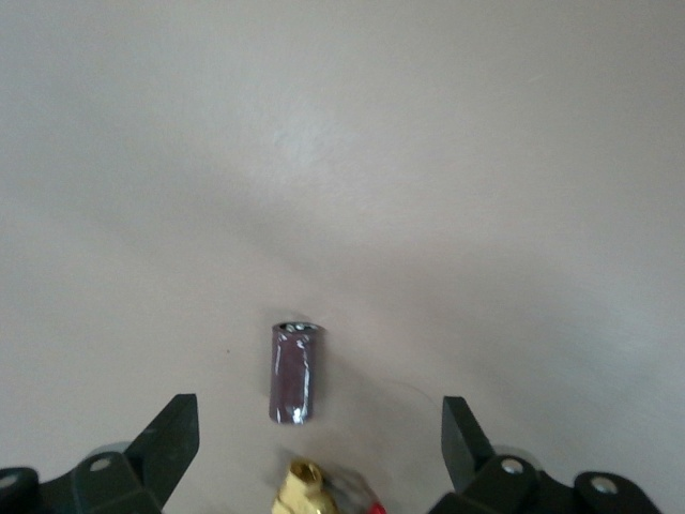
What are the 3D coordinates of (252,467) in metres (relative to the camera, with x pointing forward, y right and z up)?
(0.300, -0.068, -0.150)

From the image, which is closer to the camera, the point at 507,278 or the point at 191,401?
the point at 191,401

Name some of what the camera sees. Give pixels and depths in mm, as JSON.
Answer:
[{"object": "capacitor", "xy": [293, 374], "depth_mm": 266}]

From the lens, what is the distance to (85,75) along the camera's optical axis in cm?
29.2

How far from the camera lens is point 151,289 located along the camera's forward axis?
0.981ft

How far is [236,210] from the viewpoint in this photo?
28.4 cm

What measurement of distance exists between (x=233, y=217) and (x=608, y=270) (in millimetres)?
242

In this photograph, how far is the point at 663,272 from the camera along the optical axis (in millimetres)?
247

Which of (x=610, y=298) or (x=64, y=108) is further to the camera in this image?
(x=64, y=108)

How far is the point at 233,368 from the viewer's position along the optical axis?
295mm

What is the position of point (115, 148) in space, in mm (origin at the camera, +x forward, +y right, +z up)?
(294, -165, 81)

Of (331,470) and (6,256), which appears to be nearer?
(331,470)

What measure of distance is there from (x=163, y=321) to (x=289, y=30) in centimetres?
21.9

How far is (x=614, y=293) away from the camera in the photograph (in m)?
0.25

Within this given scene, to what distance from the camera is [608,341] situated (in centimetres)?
25.5

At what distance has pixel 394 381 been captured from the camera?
0.28 m

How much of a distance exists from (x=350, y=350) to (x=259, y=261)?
87 mm

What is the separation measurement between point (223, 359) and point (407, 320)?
134 mm
